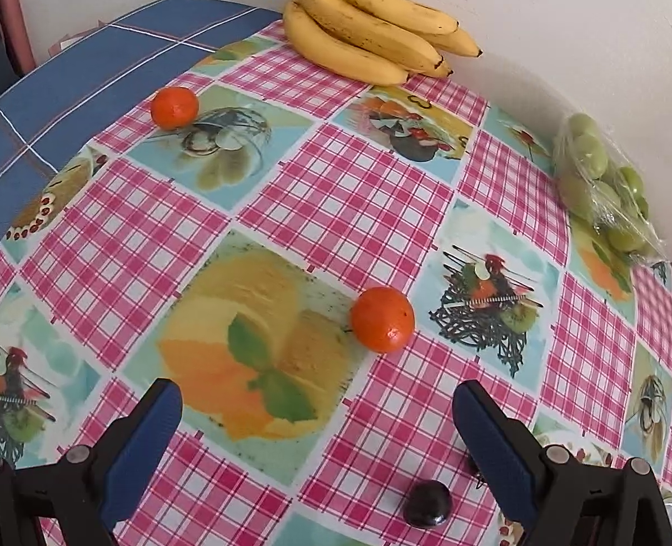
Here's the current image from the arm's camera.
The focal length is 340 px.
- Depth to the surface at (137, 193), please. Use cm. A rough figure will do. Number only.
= 21
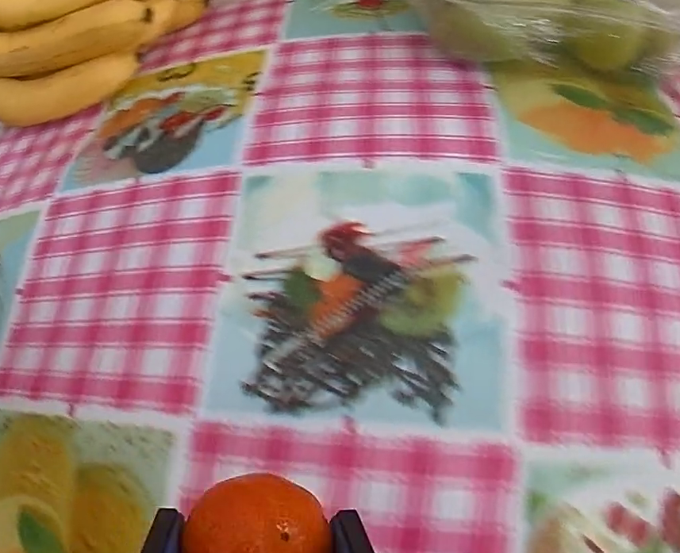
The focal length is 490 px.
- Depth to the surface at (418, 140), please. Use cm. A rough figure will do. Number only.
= 23
